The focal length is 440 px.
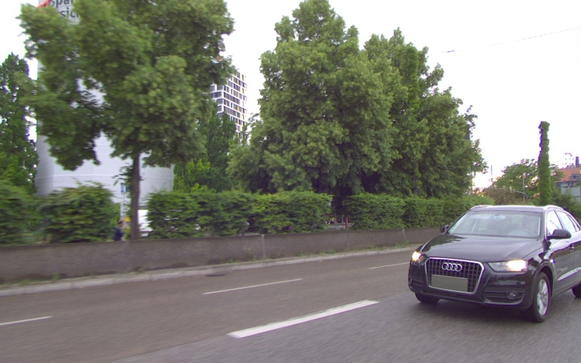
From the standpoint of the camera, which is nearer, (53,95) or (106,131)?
(53,95)

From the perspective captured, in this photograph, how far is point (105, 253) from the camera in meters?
11.0

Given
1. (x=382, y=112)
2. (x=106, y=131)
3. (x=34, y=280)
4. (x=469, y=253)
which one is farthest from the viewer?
(x=382, y=112)

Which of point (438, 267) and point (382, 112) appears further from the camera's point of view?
point (382, 112)

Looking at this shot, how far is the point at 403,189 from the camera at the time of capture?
27.2m

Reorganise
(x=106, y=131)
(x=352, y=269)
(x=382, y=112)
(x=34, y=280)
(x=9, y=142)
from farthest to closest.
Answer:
(x=9, y=142)
(x=382, y=112)
(x=106, y=131)
(x=352, y=269)
(x=34, y=280)

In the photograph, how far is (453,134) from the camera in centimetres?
2801

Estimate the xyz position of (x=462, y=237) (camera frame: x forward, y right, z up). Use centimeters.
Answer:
(686, 263, -83)

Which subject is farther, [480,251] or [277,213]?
[277,213]

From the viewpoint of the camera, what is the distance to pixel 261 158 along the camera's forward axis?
2344 cm

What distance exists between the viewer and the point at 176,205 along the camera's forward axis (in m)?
13.2

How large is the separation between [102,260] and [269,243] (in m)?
5.97

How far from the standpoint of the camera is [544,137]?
51356mm

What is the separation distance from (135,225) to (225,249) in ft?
12.6

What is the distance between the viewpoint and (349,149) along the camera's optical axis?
71.5ft

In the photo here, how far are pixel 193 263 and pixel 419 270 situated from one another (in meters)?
8.00

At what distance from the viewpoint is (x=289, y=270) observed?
497 inches

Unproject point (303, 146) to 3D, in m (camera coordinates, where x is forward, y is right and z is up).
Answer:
(19.95, 0.57, 1.50)

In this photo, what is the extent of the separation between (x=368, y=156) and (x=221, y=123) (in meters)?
28.7

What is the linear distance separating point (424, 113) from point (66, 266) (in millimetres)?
23575

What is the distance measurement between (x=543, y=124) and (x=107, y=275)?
53.2 metres

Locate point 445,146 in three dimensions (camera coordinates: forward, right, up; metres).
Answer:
(30.05, 10.35, 2.23)

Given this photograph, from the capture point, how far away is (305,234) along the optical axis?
54.9 feet
